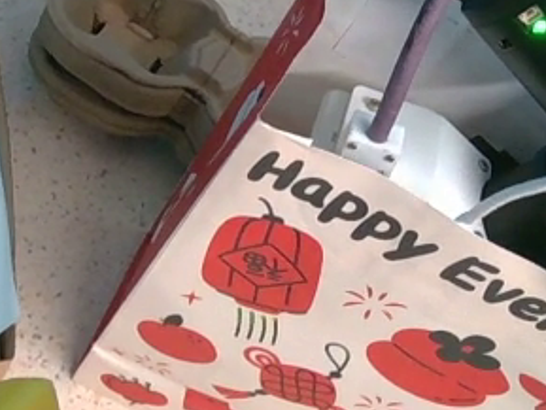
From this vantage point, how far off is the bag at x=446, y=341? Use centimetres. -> 28 centimetres
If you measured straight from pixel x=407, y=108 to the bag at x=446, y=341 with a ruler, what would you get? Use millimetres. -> 90 millimetres
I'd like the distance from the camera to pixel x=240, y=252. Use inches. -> 11 inches
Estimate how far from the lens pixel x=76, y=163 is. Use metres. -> 0.49 metres
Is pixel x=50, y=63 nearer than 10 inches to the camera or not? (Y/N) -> N
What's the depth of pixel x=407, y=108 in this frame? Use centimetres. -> 29 centimetres
